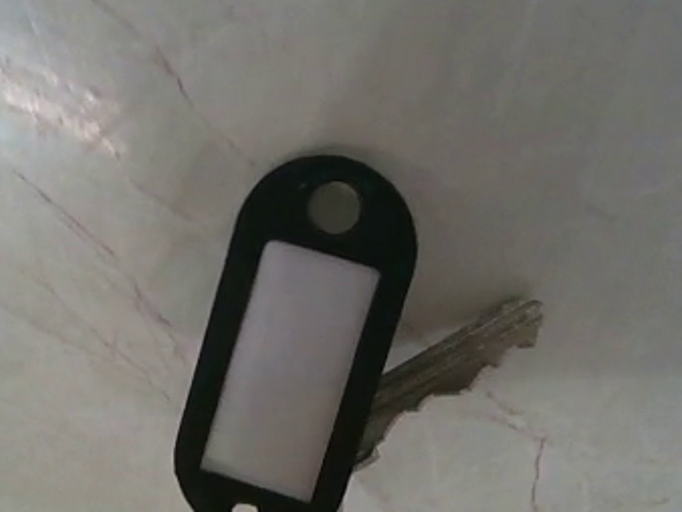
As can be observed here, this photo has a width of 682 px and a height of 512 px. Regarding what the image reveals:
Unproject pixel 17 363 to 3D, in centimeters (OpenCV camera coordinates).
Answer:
(-4.7, 1.6, 11.0)

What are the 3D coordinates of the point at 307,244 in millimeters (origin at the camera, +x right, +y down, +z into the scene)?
(-4, -1, 96)

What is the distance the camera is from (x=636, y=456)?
0.12 metres

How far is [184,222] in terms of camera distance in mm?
99

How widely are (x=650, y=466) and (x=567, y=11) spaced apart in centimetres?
7.1

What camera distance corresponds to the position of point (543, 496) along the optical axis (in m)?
0.13

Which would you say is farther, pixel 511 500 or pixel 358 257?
pixel 511 500

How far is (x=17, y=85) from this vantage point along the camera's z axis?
89mm

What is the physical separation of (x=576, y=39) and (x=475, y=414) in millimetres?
54

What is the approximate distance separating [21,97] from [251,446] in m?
0.05

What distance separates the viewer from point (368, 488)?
125mm

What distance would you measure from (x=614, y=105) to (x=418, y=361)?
0.134 feet

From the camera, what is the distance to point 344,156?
3.76 inches

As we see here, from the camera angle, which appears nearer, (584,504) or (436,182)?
(436,182)

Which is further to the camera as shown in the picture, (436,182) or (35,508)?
(35,508)

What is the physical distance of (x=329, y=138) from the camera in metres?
0.09

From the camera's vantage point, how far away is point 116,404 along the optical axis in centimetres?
11.5

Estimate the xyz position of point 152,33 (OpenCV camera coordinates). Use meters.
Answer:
(-0.021, -0.025, 0.087)

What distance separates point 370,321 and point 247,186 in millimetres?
22

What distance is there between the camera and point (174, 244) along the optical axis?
101 mm
